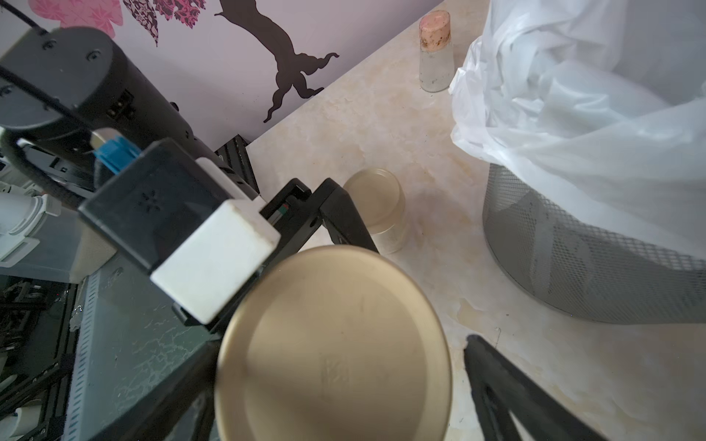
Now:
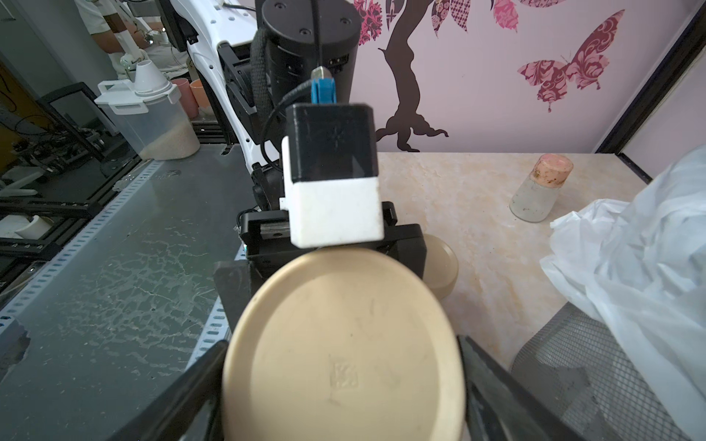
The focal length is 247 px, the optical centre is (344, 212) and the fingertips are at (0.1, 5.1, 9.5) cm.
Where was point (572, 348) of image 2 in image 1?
[508, 189]
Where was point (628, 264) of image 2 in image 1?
[500, 105]
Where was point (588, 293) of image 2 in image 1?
[486, 149]
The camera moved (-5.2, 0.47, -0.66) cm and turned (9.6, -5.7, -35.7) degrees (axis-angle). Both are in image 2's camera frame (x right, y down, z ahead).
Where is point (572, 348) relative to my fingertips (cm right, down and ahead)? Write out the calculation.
Same point in image 1: (508, 189)
Lens distortion: small
Corrected for the turn = (508, 189) rotated by (-9.6, 5.7, 35.7) degrees = (518, 347)
Parallax in x = 518 - 572 = -54 px
Pixels from centre = 518 - 344 = 174 px
Depth = (focal length * move right - pixels from centre * move ahead) / parallax = (247 * (-5.2) - 174 * (-0.66)) / (-54) = (-1284.4 - (-114.84)) / (-54) = -1169.56 / (-54) = 21.7 cm
Right of the camera: about 20.1 cm
Down from the camera: about 11.2 cm
From the fingertips = (right, down, depth) - fingertips = (20.1, 11.2, 21.7) - (0.1, 5.1, 9.5) = (20.0, 6.1, 12.2) cm
Would the fingertips close on that exact spot? no
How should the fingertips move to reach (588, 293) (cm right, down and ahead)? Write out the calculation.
Same point in image 1: (486, 149)
Lens distortion: small
Corrected for the turn = (486, 149) rotated by (-9.6, 5.7, 35.7) degrees = (518, 294)
Parallax in x = 518 - 588 = -70 px
Pixels from centre = 518 - 344 = 174 px
Depth = (focal length * move right - pixels from centre * move ahead) / parallax = (247 * (-5.2) - 174 * (-0.66)) / (-70) = (-1284.4 - (-114.84)) / (-70) = -1169.56 / (-70) = 16.7 cm
Right of the camera: about 16.6 cm
Down from the camera: about 5.1 cm
From the fingertips = (right, down, depth) - fingertips = (16.6, 5.1, 16.7) - (0.1, 5.1, 9.5) = (16.5, 0.0, 7.2) cm
Would the fingertips close on that exact spot? no
